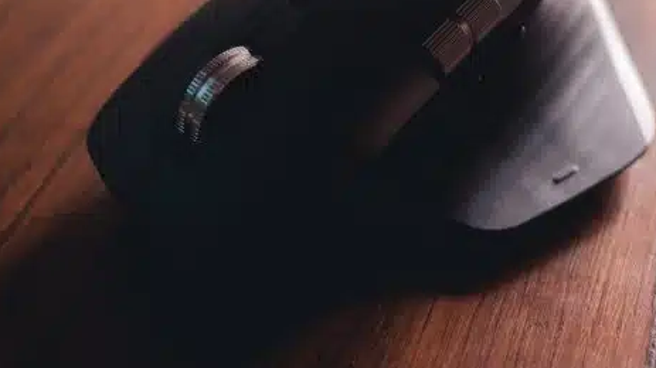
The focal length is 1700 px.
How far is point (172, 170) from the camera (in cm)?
34.0
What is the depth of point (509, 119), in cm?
36.5
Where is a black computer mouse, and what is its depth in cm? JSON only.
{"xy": [386, 75], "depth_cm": 33.6}
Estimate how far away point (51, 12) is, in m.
0.420
